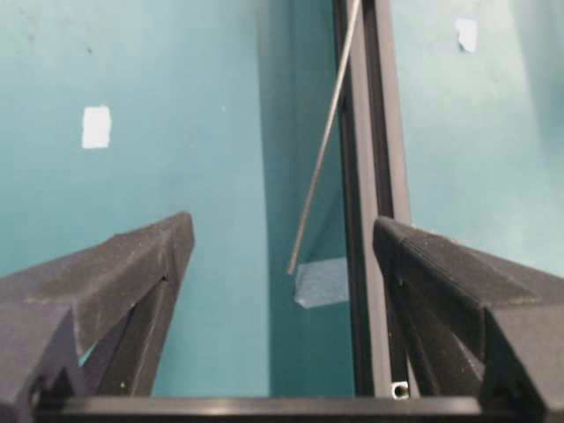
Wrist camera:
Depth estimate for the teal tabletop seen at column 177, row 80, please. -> About 0.245 m from the camera.
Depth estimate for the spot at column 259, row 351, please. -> About 0.215 m from the camera.
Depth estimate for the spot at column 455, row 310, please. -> About 0.112 m from the camera.
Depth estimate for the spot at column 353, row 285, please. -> About 0.203 m from the camera.
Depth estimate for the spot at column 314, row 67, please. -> About 0.262 m from the camera.
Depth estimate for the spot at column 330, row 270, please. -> About 0.231 m from the camera.
